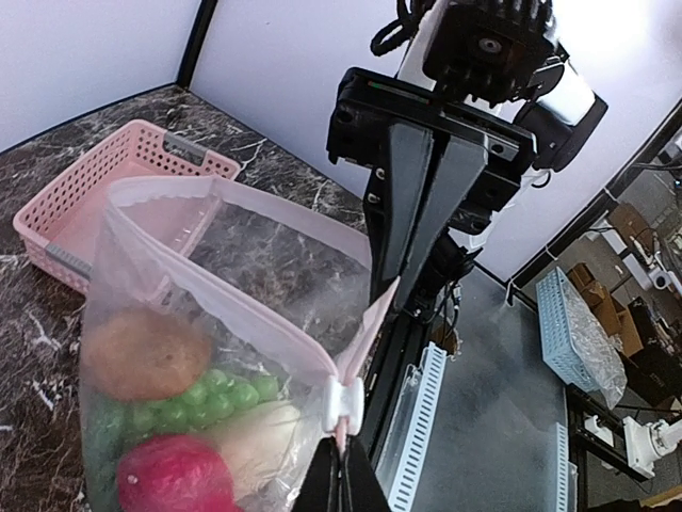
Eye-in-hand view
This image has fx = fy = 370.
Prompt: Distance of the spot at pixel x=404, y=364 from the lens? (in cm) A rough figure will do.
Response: 55

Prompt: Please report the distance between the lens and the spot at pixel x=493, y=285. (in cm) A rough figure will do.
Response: 84

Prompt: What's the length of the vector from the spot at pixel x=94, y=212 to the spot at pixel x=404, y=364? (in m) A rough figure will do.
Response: 0.53

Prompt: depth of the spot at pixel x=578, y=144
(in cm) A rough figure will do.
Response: 38

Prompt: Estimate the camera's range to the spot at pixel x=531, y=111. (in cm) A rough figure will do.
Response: 41

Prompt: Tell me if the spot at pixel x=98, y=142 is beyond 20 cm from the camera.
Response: yes

